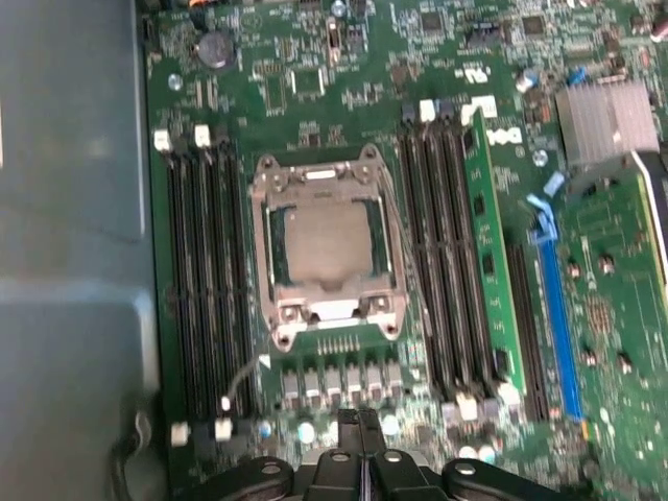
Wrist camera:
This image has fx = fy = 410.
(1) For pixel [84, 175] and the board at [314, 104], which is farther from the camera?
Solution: The board at [314, 104], I'd say.
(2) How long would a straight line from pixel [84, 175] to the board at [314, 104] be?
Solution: Straight line: 4.8 inches.
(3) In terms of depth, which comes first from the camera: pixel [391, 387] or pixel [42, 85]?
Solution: Pixel [42, 85].
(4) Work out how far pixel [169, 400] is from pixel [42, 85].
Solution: approx 5.9 inches
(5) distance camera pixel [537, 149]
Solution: Close to 8.9 inches.
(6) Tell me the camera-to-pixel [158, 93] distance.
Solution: About 8.9 inches from the camera.
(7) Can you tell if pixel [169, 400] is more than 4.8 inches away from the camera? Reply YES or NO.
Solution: YES
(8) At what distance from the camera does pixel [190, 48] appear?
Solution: 9.0 inches, roughly.
